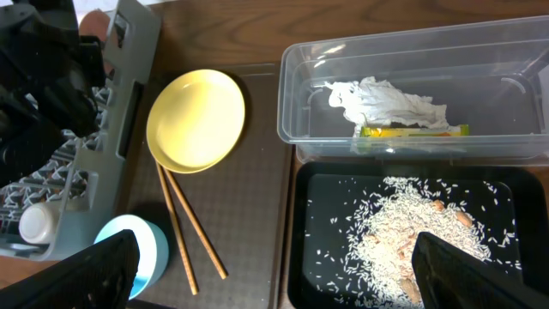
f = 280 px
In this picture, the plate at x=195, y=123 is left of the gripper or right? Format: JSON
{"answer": "left"}
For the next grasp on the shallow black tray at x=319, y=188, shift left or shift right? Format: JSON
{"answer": "right"}
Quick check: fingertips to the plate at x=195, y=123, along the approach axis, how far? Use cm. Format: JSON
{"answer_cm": 39.0}
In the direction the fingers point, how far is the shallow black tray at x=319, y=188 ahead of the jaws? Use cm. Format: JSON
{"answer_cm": 26.8}
